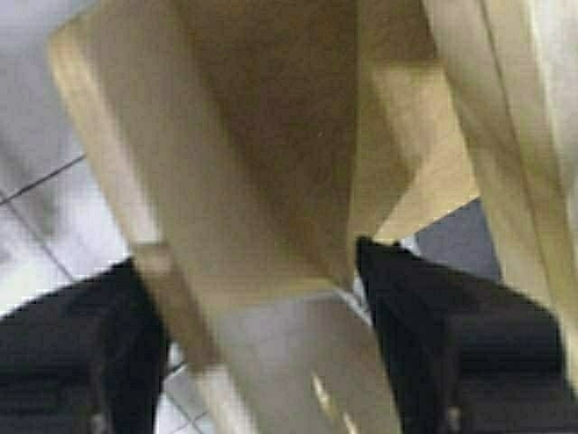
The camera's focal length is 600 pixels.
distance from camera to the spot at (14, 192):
84.1 cm
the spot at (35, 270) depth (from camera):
89.8 cm
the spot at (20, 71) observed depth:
78.1 cm
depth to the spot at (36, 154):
83.0 cm
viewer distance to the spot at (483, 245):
115.1 cm
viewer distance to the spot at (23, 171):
83.3 cm
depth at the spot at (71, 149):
84.5 cm
